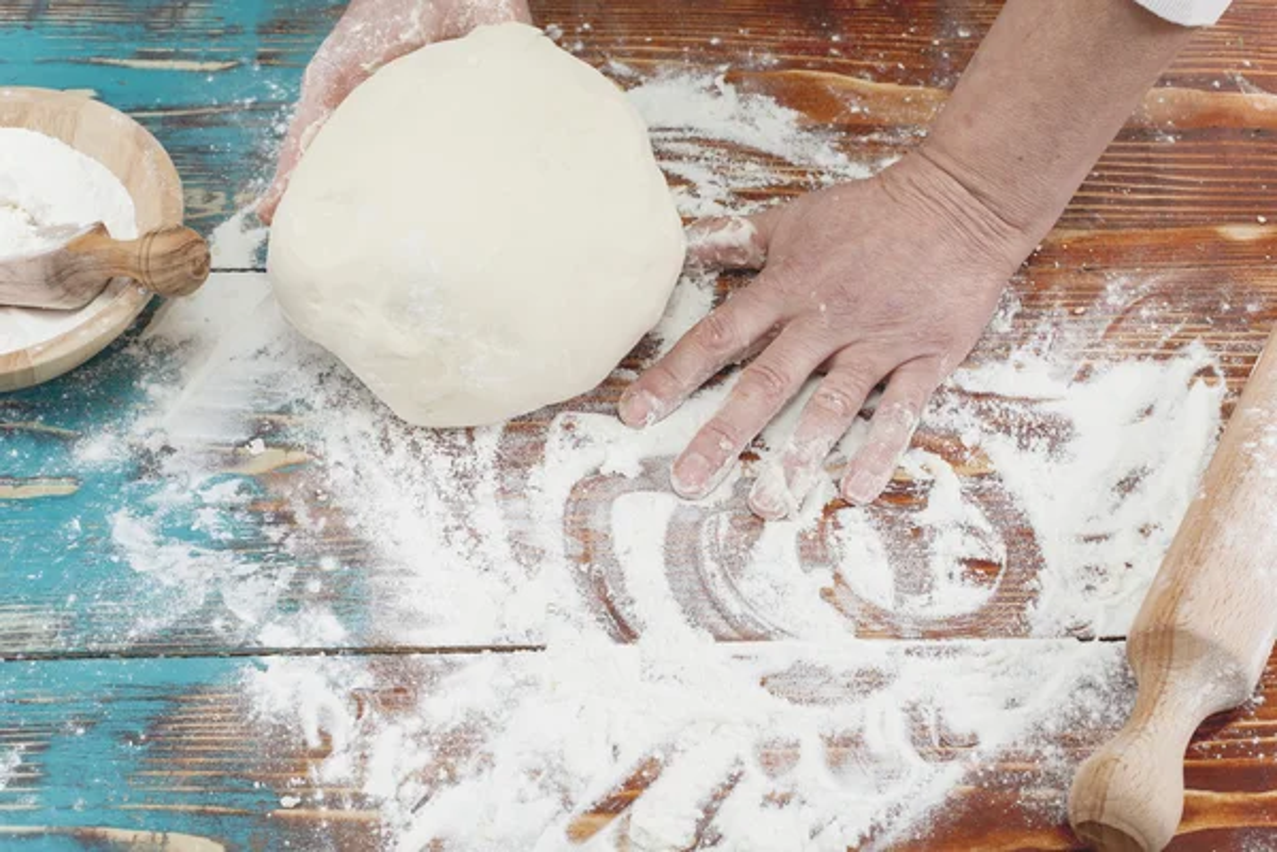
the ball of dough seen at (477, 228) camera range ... 76.3 cm
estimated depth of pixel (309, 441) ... 82.1 cm
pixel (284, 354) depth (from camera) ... 84.4 cm
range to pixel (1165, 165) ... 91.8 cm
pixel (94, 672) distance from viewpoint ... 76.6 cm
